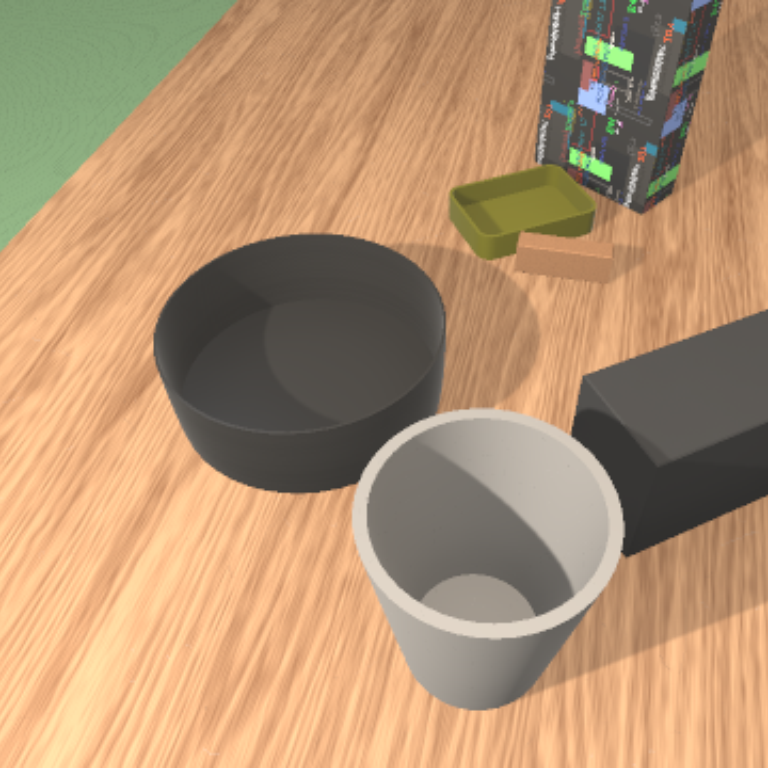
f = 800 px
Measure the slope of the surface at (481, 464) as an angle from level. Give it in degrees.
around 81°
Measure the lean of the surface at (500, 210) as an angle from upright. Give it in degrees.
around 89°
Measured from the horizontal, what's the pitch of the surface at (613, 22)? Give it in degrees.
around 90°
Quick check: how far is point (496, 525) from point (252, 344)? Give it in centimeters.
around 19.8 cm
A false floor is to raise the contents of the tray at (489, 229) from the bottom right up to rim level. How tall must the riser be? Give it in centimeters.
around 1.6 cm
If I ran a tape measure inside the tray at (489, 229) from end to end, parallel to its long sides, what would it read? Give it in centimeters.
around 8.2 cm
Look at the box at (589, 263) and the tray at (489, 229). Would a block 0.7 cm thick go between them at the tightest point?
no
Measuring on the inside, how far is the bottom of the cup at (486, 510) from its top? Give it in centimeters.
around 9.2 cm
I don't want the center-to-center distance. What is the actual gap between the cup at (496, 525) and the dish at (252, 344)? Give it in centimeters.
around 5.5 cm
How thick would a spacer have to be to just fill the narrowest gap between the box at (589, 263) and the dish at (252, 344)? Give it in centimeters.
around 8.2 cm
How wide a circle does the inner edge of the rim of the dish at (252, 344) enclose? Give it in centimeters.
around 14.5 cm
